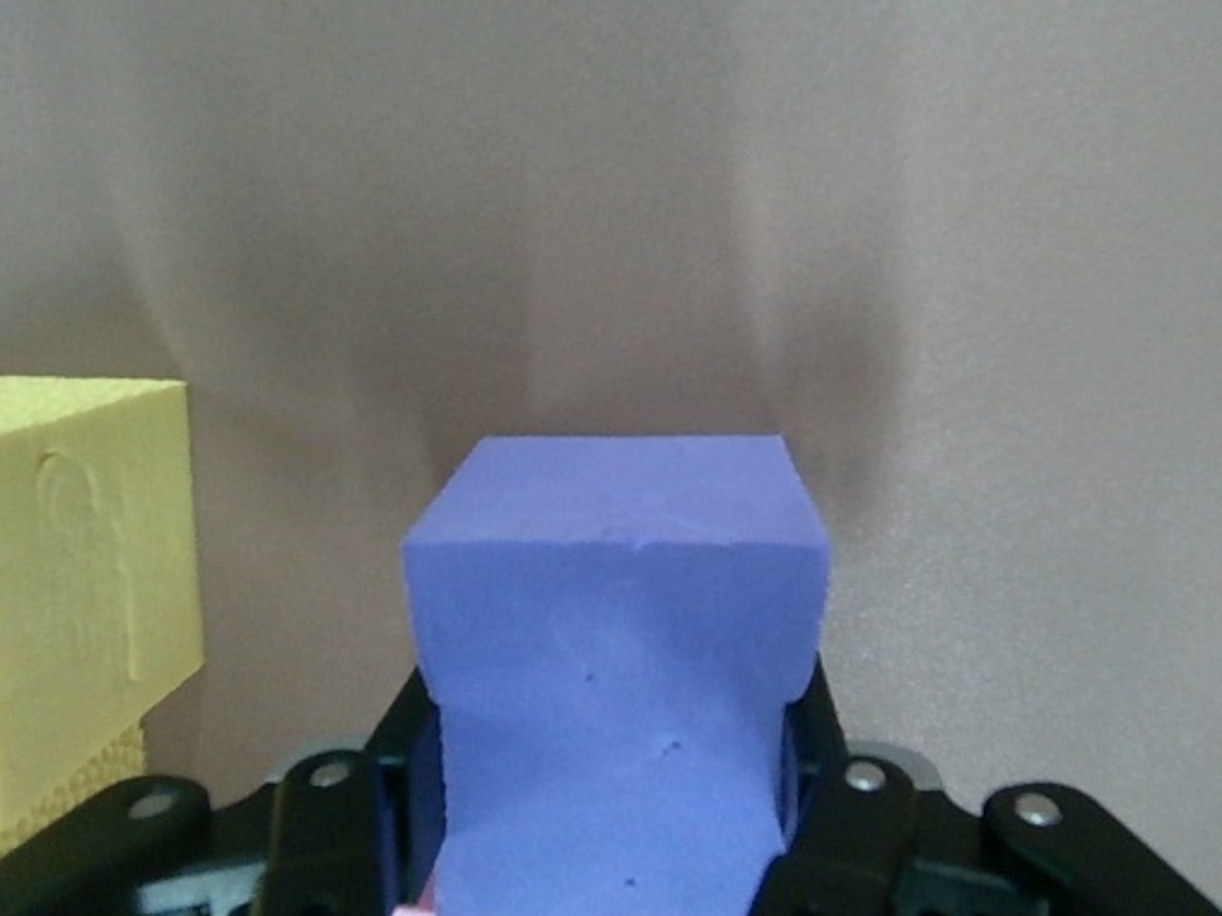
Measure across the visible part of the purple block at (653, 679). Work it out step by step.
True size ~ 5.3 cm
Edges: (427, 679), (808, 679)
Size in the image = 808 - 427 = 381 px
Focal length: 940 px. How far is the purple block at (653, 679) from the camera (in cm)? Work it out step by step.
Distance = focal length * true size / size in the image = 940 * 5.3 / 381 = 13.1 cm
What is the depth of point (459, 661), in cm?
13.0
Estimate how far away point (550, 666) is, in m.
0.130
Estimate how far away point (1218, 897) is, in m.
0.196
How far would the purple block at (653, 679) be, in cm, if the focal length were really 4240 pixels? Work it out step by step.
Distance = focal length * true size / size in the image = 4240 * 5.3 / 381 = 59.0 cm
